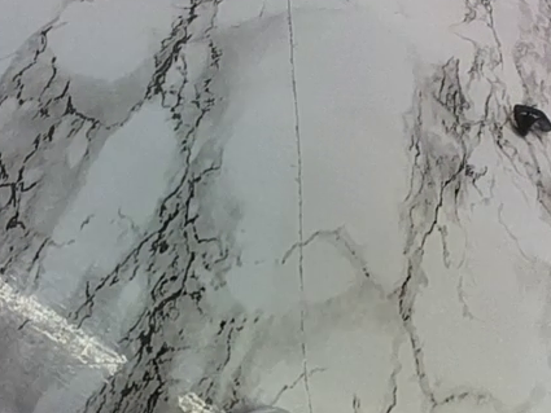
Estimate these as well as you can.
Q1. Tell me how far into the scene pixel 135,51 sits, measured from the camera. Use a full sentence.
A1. In camera coordinates, pixel 135,51 has a depth of 145 mm.

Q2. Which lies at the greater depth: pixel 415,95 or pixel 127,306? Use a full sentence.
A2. Of the pair pixel 415,95 and pixel 127,306, the one farther out is pixel 415,95.

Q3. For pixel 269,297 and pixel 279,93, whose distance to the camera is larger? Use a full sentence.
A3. In this photo, of pixel 269,297 and pixel 279,93, the more distant one is pixel 279,93.

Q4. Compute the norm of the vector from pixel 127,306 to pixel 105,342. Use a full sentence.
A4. As the crow flies, pixel 127,306 to pixel 105,342 is 12 mm.

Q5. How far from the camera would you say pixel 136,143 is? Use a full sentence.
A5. The estimated depth of pixel 136,143 from the camera is 130 mm.

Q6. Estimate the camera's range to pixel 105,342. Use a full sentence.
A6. The estimated depth of pixel 105,342 from the camera is 104 mm.

